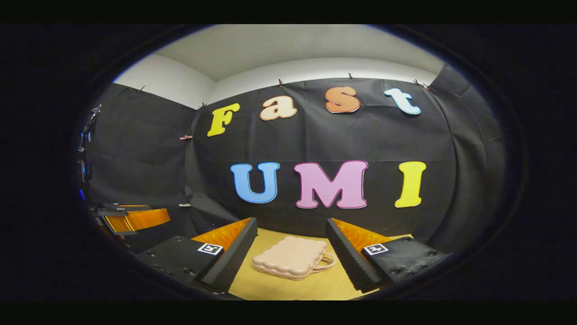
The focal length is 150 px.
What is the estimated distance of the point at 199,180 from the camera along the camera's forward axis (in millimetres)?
990

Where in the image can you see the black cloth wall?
(316, 145)

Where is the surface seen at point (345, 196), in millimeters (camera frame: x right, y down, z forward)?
(288, 177, 678)

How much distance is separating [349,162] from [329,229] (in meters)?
0.622

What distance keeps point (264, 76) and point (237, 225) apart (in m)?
2.096

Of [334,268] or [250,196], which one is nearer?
[334,268]

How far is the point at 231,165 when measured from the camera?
0.915 m

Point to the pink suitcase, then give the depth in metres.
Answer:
(291, 257), 0.470 metres

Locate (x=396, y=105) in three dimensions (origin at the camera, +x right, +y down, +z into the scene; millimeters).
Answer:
(667, -424, 630)

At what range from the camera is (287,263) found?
0.427 metres

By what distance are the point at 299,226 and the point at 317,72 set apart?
1779mm

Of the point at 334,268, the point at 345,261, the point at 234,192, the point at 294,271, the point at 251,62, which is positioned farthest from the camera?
the point at 251,62

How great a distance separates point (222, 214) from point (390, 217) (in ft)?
3.474

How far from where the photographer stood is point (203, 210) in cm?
78.3

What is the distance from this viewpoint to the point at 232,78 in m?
1.811

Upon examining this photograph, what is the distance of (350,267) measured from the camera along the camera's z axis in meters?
0.071

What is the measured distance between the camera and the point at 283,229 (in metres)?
0.817

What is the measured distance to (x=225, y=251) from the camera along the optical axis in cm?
7.6

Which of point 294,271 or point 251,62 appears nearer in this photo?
point 294,271
